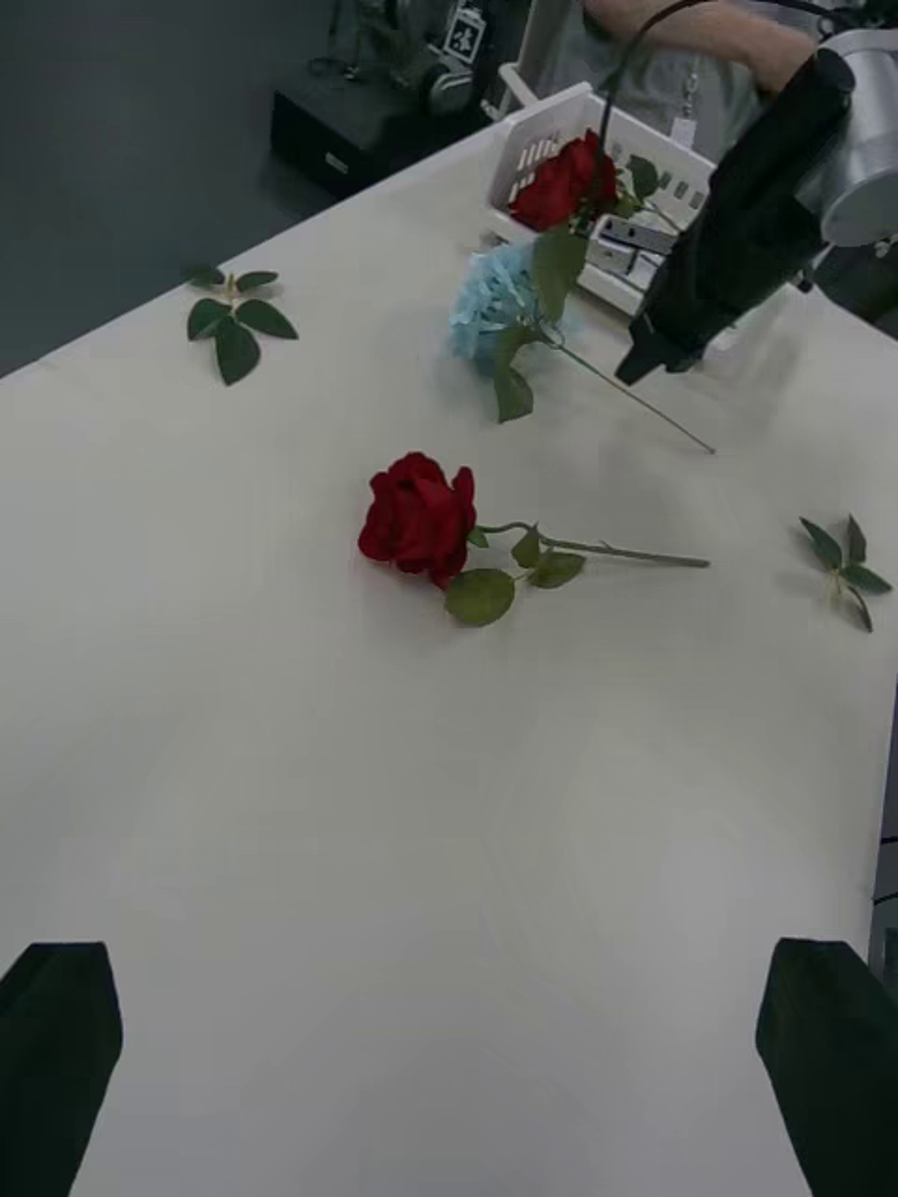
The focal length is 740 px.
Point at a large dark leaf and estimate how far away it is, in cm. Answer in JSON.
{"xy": [234, 350], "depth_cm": 61.9}
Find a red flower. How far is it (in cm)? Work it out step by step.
Location: (412, 517)
Edge pixels: (406, 571), (432, 460)
Apparent size = sqrt((432 - 406)**2 + (571 - 460)**2) = 114 px
Physical size ~ 8.1 cm
Distance = focal length * physical size / apparent size = 740 * 8.1 / 114 = 52.6 cm
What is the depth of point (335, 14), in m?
3.093
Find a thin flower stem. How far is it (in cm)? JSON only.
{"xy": [571, 356], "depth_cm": 76.5}
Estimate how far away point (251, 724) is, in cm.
44.2
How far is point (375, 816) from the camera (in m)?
0.433
